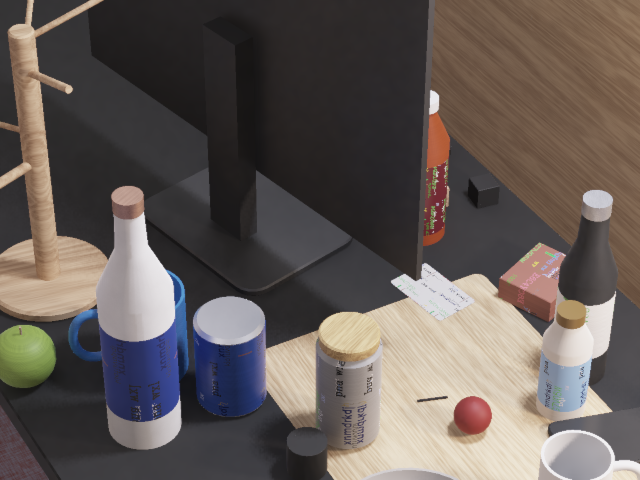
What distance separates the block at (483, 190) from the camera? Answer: About 223 cm
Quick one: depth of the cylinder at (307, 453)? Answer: About 188 cm
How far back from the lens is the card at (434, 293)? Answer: About 213 cm
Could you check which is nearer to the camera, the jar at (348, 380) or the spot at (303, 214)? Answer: The jar at (348, 380)
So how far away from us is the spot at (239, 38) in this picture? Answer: About 203 cm
